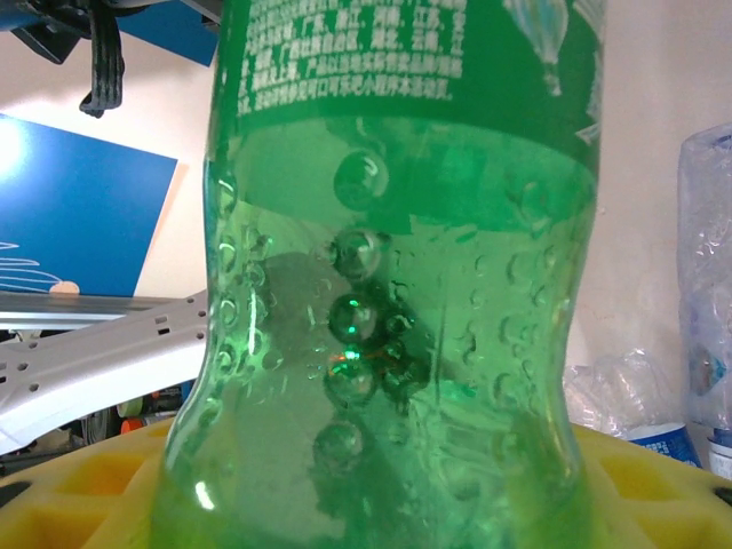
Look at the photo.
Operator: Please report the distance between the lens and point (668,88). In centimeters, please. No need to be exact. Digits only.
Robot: 29
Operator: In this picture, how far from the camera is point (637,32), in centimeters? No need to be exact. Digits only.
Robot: 31
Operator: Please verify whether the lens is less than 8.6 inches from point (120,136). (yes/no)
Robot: No.
